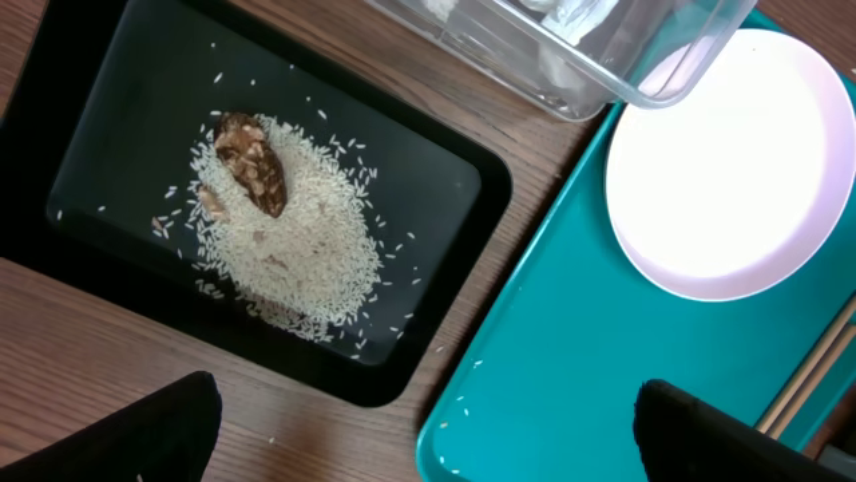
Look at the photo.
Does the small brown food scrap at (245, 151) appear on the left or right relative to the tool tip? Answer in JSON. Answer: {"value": "left"}
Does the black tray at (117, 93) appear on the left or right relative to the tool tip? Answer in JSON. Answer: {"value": "left"}
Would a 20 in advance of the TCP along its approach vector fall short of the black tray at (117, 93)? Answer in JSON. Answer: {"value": false}
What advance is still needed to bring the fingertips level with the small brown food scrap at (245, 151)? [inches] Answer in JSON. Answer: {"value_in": 7.4}
